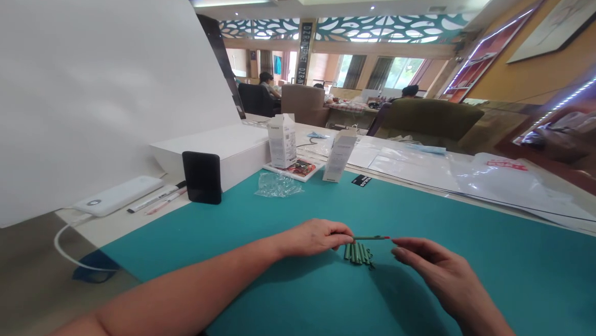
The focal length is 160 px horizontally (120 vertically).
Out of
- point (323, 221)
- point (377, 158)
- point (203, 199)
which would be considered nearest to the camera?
point (323, 221)

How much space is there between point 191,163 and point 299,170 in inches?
12.97

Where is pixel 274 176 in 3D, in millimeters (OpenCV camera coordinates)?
(-75, 39, 522)

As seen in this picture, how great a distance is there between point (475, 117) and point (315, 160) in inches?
68.74

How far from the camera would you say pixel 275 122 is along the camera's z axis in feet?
1.62

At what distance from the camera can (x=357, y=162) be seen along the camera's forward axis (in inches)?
28.71

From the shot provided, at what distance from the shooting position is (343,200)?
471 millimetres

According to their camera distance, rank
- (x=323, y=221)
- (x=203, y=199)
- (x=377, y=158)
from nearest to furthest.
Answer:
(x=323, y=221) < (x=203, y=199) < (x=377, y=158)

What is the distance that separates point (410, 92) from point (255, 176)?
3.21m

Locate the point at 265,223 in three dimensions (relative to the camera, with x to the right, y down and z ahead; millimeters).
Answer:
(-75, 173, 373)

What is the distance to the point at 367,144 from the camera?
0.98 meters

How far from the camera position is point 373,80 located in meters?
6.21

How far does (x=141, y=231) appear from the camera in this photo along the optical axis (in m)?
0.32

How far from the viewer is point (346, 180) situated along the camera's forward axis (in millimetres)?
569

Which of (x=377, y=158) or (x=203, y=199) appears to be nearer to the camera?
(x=203, y=199)

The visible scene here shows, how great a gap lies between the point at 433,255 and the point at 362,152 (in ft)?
2.29

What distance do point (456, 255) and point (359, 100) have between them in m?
4.32

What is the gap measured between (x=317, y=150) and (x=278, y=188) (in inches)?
14.84

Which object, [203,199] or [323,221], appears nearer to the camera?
[323,221]

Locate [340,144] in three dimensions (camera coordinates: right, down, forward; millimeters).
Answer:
(120, -85, 454)

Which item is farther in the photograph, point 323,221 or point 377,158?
point 377,158

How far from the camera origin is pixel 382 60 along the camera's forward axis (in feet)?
16.91

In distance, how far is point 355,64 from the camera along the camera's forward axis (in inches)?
228.72
